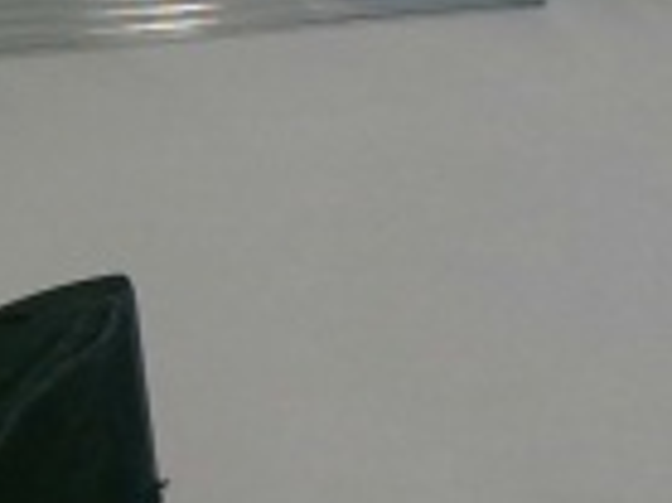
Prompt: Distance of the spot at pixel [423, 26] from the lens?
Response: 39.1 cm from the camera.

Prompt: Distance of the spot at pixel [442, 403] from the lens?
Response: 24.1 cm from the camera.

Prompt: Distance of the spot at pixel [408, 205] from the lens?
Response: 29.9 cm from the camera.

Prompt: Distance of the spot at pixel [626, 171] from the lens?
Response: 33.5 cm from the camera.

